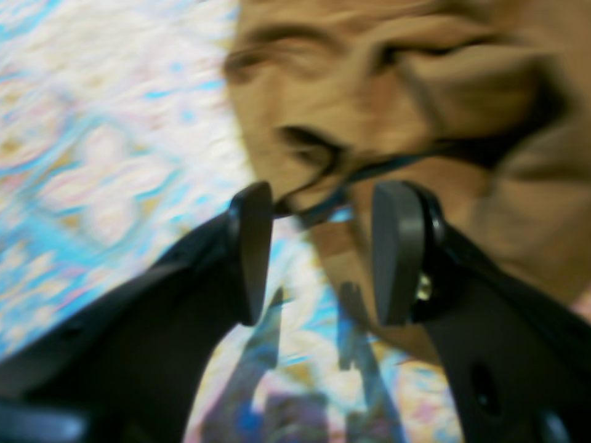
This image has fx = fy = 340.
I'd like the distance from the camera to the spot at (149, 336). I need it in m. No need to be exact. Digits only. 0.07
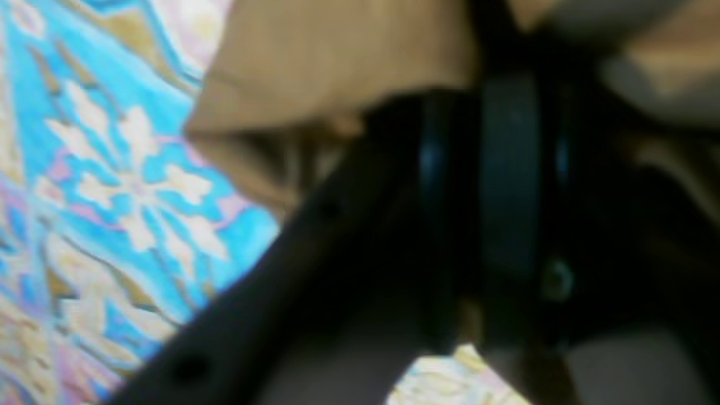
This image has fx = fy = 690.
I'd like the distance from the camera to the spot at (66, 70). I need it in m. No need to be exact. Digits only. 0.19
